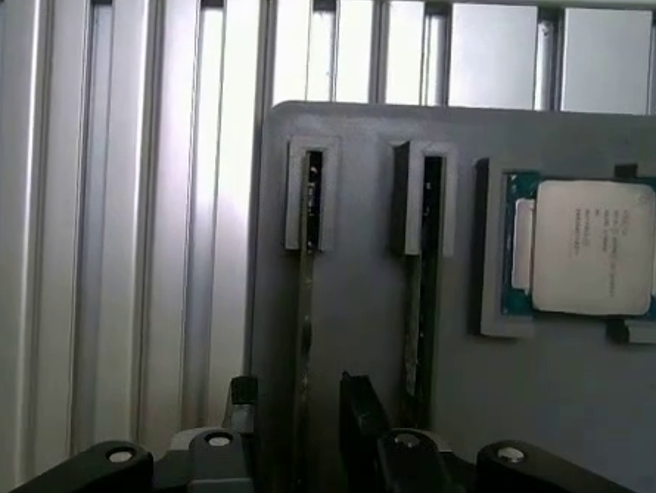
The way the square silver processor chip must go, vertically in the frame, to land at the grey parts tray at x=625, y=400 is down.
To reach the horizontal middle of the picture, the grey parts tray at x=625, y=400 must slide left.
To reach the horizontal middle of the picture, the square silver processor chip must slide left.
